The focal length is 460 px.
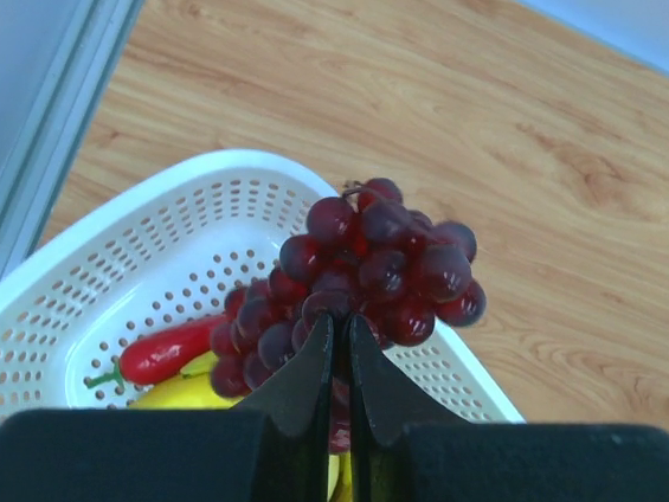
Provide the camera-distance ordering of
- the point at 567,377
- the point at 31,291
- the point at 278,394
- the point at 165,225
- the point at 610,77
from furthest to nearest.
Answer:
the point at 610,77 → the point at 567,377 → the point at 165,225 → the point at 31,291 → the point at 278,394

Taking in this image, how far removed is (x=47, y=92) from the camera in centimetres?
36.4

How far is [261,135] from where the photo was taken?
0.372 m

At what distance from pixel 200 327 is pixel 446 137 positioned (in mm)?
265

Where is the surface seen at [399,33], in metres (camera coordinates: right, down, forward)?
(0.059, -0.197, 0.422)

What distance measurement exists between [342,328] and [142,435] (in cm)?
10.7

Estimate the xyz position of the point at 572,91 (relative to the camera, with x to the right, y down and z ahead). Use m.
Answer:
(0.239, -0.160, 0.459)

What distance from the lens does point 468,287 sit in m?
0.153

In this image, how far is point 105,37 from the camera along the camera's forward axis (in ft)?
1.217

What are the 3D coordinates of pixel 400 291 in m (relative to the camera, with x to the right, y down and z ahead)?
(0.022, 0.014, 0.153)

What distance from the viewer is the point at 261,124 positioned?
37.4cm

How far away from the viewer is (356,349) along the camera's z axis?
112mm

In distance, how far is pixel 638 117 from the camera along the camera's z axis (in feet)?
1.557

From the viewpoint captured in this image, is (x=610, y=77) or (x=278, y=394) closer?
(x=278, y=394)

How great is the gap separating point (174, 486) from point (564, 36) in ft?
1.827

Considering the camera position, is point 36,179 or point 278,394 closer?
point 278,394

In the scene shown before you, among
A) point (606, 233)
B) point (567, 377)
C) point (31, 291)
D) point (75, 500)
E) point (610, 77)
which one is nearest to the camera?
point (75, 500)

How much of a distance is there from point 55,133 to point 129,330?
0.169 m

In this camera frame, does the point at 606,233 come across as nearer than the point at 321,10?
No

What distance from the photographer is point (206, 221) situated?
0.326 meters

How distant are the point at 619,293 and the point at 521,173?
149 mm

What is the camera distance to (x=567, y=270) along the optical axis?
0.418m

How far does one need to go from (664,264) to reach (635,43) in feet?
0.794
